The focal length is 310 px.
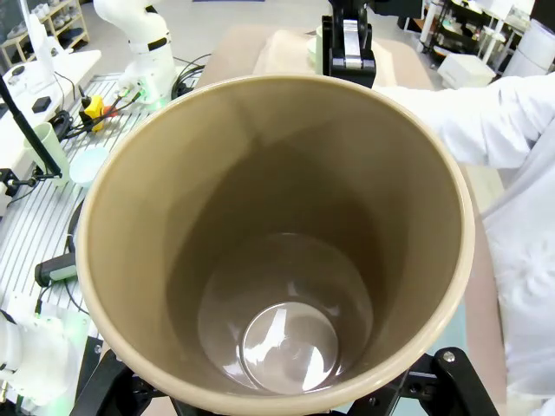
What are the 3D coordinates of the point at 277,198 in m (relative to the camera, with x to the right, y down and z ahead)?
(0.000, -0.009, 0.147)

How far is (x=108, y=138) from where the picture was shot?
773 mm

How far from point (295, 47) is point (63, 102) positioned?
752mm

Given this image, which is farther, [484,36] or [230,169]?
[484,36]

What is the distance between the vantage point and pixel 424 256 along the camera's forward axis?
0.304ft

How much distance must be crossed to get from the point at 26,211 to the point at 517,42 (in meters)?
3.913

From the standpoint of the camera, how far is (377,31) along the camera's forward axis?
2.776 metres

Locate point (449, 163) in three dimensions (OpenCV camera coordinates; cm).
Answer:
(4.9, -1.5, 8.0)

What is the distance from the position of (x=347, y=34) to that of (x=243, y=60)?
64.7 cm

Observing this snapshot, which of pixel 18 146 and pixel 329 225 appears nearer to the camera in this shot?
pixel 329 225

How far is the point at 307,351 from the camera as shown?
0.475 feet

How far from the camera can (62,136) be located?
2.353ft

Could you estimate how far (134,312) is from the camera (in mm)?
85

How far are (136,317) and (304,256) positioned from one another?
94 millimetres

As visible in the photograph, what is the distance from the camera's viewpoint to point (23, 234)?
601 mm

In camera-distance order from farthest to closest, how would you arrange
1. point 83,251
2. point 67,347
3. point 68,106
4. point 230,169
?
point 68,106
point 67,347
point 230,169
point 83,251

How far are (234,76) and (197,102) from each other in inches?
25.72

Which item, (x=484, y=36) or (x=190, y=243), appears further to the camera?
(x=484, y=36)

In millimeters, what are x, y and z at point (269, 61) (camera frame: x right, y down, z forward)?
(-22, -374, 690)

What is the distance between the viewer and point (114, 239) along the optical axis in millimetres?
89

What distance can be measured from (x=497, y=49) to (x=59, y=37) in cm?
439.2

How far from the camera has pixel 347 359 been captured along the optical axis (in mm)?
137

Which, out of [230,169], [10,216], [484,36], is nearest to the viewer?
[230,169]
